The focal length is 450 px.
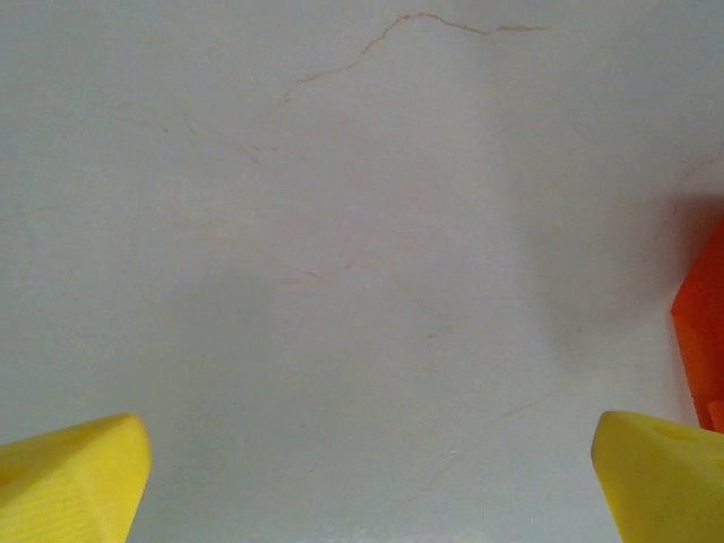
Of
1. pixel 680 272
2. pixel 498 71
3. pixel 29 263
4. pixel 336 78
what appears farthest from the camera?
pixel 680 272

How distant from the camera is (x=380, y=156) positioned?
0.562 ft

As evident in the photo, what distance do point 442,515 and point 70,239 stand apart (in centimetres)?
16.3

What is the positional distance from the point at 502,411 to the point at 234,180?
13.7 centimetres

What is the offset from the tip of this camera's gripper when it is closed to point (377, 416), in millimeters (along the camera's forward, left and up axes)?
(71, -4, -19)

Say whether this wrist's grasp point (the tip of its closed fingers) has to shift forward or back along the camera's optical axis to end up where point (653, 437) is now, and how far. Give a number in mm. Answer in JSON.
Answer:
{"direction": "back", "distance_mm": 18}

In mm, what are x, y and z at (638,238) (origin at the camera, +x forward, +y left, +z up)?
(207, -130, 15)

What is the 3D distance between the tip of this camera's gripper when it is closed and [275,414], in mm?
69

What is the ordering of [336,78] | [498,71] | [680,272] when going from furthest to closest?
[680,272]
[498,71]
[336,78]

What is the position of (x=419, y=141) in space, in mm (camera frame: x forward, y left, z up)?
(177, -22, 51)

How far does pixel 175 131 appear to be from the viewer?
150mm

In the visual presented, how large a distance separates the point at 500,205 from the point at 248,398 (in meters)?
0.125

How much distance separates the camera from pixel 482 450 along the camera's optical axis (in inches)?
6.92

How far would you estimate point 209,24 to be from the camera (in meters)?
0.156

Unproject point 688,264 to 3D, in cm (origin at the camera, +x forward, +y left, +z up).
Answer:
(21.6, -16.0, 0.3)

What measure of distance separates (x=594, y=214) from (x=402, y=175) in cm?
9.4

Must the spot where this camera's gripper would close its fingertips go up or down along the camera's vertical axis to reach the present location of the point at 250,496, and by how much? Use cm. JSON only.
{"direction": "down", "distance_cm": 4.1}

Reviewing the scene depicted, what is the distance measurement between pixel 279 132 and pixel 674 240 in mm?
193

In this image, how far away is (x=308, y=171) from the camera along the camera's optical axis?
6.40 inches

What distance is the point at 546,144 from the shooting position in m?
0.195

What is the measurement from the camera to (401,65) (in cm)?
17.7

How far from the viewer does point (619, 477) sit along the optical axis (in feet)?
0.280

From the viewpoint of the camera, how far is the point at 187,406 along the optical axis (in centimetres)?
14.5

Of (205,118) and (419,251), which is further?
(419,251)

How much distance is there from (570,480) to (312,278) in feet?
0.457

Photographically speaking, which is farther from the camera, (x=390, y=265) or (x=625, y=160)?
(x=625, y=160)

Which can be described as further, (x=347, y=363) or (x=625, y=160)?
(x=625, y=160)
